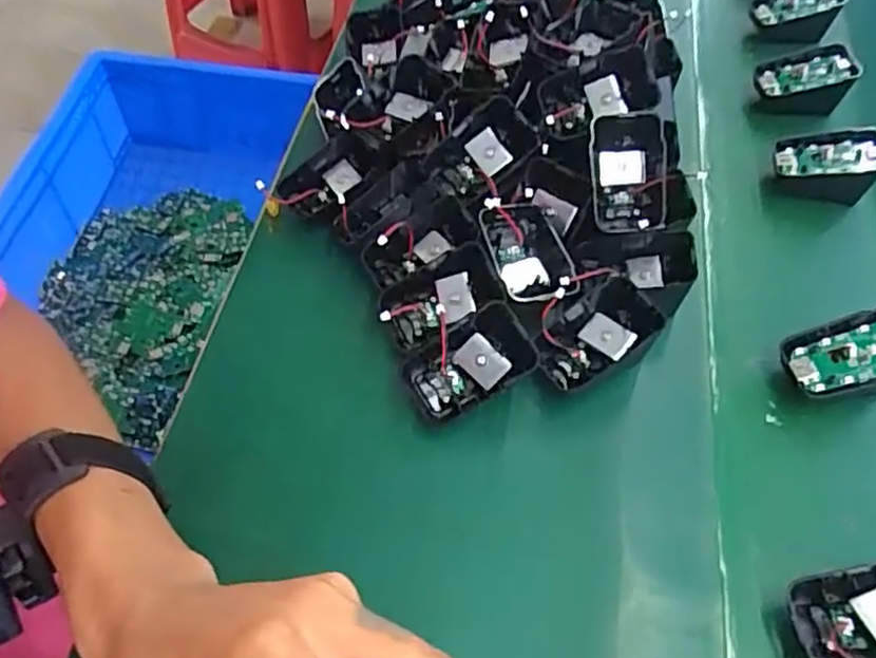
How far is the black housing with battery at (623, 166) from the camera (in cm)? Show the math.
Edges: (624, 115), (633, 232)
Physical span ~ 7.1 cm
Span in pixels = sqrt((633 - 624)**2 + (232 - 115)**2) = 117 px
Focal length ~ 710 px
Depth = focal length * physical span / span in pixels = 710 * 7.1 / 117 = 43.1 cm
